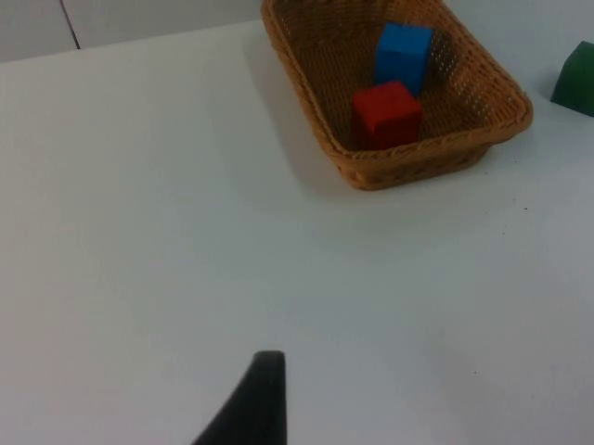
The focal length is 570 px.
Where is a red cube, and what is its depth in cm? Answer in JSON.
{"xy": [386, 111], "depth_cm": 52.2}
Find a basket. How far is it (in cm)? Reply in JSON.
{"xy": [325, 39], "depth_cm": 68.4}
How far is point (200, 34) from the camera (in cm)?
72.6
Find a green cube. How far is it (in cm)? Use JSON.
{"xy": [574, 90], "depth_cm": 59.4}
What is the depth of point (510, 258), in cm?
48.8
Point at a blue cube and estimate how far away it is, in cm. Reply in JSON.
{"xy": [405, 44], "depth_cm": 58.6}
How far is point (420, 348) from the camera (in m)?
0.437
